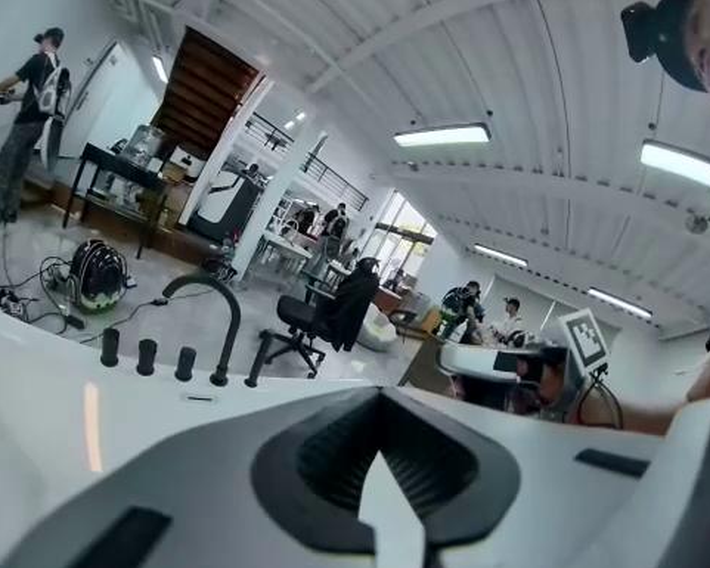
1. Which has the lower depth value, the point at x=515, y=260 or the point at x=557, y=155?
The point at x=557, y=155
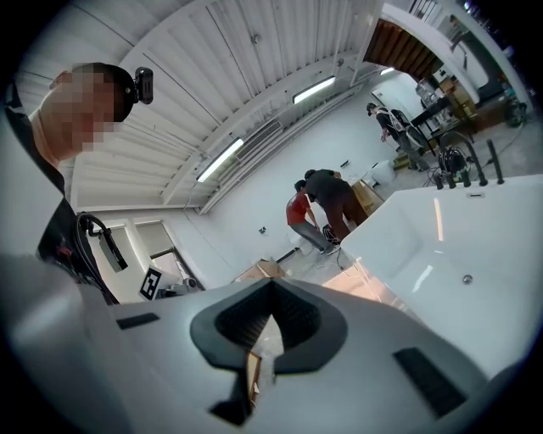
2. Which has the lower depth value, the point at x=292, y=105 or the point at x=271, y=227?
The point at x=292, y=105
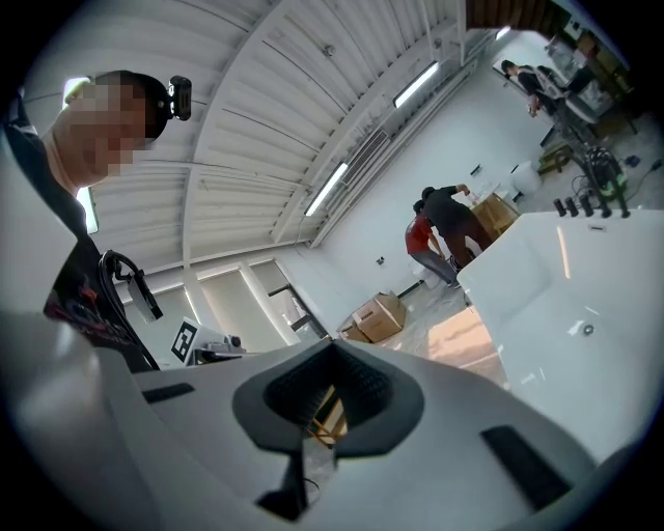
3. Which has the lower depth value, the point at x=284, y=210 or the point at x=308, y=227?
The point at x=284, y=210
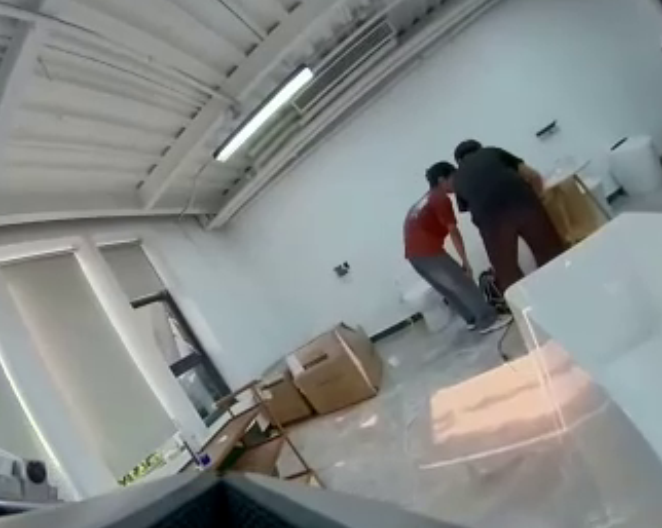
4. Which has the lower depth value, the point at x=260, y=38 or the point at x=151, y=261?
The point at x=260, y=38
